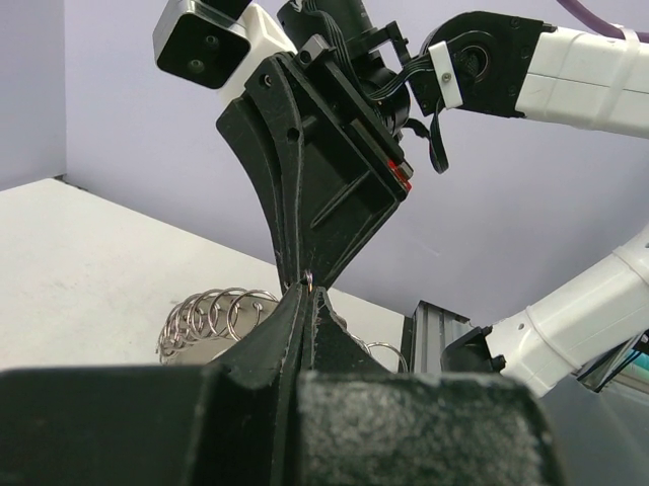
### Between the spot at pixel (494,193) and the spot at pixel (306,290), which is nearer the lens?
the spot at pixel (306,290)

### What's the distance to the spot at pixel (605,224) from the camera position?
23.3 inches

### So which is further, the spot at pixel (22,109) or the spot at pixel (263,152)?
the spot at pixel (22,109)

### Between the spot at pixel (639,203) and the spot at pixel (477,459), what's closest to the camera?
the spot at pixel (477,459)

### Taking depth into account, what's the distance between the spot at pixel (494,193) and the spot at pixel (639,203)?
7.8 inches

